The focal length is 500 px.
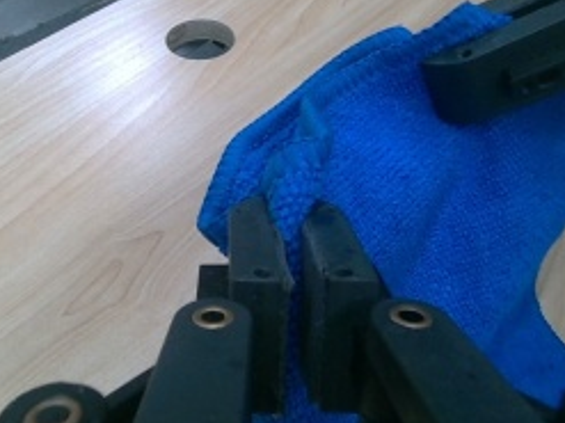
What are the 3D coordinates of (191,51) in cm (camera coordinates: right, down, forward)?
(-6.5, -11.3, 34.4)

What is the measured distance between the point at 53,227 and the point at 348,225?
201mm

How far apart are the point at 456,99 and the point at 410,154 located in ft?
0.069

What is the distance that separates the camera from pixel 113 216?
252 mm

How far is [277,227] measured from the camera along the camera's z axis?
93mm

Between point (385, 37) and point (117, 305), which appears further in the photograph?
point (117, 305)

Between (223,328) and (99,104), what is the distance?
0.896 ft

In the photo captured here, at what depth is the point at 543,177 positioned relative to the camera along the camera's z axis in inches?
6.07

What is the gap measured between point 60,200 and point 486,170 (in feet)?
0.679

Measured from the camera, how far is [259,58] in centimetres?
34.2

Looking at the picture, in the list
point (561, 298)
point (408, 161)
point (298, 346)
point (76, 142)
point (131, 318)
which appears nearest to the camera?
point (298, 346)

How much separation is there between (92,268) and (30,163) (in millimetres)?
84

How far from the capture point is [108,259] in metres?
0.236

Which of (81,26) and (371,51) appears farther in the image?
(81,26)

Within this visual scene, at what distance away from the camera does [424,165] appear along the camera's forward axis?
0.119m

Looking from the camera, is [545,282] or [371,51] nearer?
[371,51]

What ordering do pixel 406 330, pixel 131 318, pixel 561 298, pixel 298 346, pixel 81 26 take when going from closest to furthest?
1. pixel 406 330
2. pixel 298 346
3. pixel 131 318
4. pixel 561 298
5. pixel 81 26

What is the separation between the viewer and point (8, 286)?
22.2cm

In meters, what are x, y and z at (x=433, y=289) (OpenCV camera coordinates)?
(0.037, 0.019, 0.127)

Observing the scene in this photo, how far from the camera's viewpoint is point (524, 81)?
133 millimetres

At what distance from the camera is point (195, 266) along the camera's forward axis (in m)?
0.238

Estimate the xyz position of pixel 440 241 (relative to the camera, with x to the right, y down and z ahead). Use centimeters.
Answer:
(3.8, 0.7, 12.7)

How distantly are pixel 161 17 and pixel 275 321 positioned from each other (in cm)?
34.4
